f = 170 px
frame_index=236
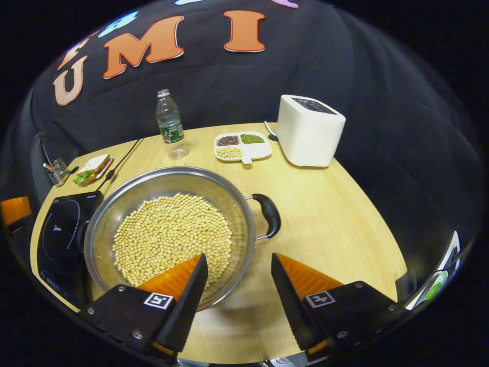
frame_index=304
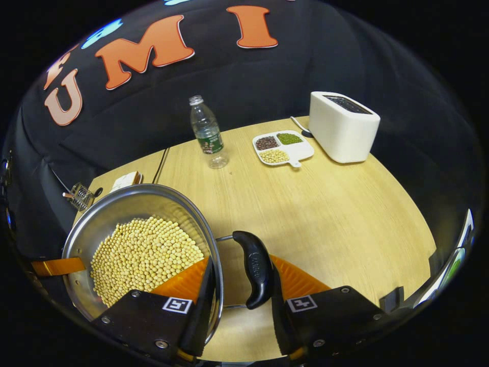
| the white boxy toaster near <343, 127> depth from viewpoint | 284 mm. |
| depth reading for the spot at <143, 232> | 191 mm. |
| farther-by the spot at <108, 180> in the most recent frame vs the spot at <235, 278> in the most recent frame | 259 mm. |
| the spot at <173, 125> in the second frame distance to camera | 546 mm. |
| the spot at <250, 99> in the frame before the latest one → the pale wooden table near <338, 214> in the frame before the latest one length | 543 mm. |
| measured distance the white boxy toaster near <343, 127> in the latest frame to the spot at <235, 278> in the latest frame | 388 mm. |
